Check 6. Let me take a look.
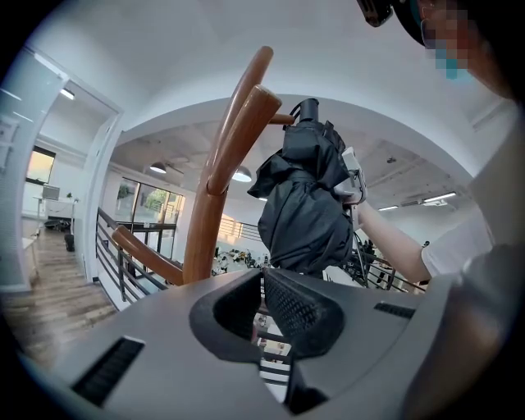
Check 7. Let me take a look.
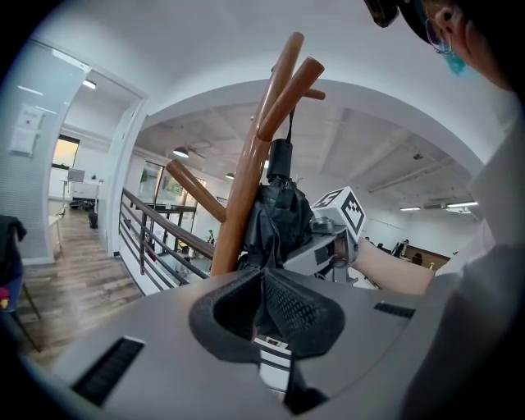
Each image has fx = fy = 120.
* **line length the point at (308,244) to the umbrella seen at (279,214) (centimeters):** 6
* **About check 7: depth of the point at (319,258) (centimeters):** 13
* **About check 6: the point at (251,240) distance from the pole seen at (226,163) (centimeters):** 633
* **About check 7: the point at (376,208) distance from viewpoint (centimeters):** 440
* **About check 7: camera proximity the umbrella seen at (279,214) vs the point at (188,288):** point at (188,288)
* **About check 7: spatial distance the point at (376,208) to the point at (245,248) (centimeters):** 668
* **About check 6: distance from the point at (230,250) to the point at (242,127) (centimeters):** 683
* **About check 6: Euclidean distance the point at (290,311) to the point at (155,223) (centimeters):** 676
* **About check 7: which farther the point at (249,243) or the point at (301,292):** point at (249,243)
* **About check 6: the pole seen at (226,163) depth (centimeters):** 9
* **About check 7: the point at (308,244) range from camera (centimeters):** 14
